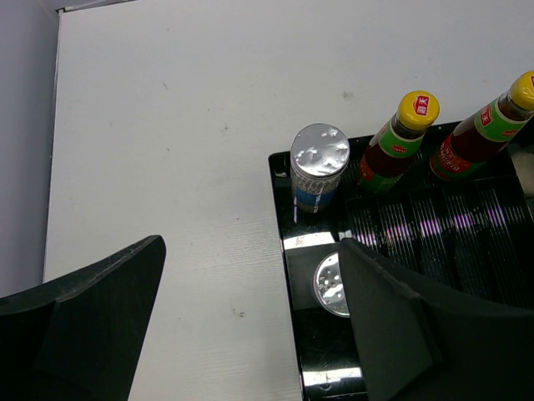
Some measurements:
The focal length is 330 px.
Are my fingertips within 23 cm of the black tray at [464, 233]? Nope.
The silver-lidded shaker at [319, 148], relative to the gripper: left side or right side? right
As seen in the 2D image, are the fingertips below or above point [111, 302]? Above.
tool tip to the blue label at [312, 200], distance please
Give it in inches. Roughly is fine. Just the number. 10
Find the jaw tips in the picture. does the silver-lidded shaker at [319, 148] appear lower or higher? Higher.
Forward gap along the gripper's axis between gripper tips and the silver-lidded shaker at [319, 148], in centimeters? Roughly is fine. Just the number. 17
